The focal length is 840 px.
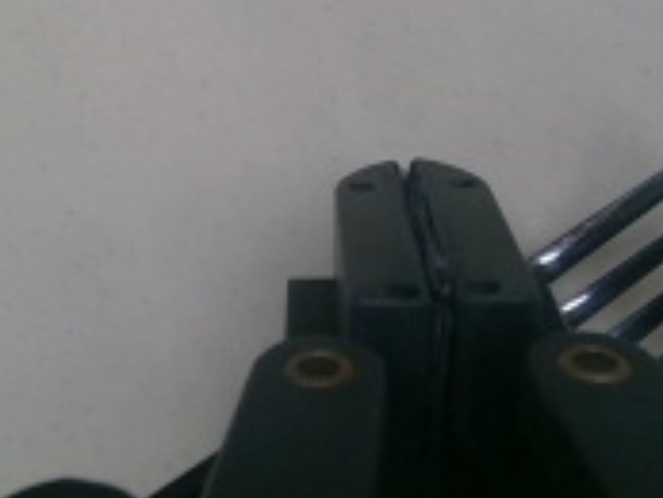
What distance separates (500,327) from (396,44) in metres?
0.061

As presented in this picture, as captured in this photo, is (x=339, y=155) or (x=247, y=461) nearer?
(x=247, y=461)

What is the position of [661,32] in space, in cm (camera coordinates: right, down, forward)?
(4.9, -3.2, 12.2)

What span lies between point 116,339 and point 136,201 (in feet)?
0.064

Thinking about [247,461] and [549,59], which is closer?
[247,461]

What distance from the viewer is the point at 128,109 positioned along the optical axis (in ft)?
0.396

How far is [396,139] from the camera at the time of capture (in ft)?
0.393

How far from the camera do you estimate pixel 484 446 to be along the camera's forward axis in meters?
0.079

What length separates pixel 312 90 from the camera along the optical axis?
0.121 metres

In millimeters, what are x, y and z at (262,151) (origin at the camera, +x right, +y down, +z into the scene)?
(-10, -14, 119)

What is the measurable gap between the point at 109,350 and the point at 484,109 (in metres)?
0.063

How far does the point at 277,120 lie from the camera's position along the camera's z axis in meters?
0.120

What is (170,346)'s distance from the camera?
114 mm

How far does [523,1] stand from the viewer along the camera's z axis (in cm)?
12.3

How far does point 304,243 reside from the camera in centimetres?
11.7

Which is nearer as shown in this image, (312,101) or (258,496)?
(258,496)

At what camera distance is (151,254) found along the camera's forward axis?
4.59 inches

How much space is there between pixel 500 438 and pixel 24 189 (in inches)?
3.00

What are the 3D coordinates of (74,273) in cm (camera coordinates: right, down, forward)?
(-3.6, 0.3, 11.6)

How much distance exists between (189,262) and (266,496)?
2.45 inches
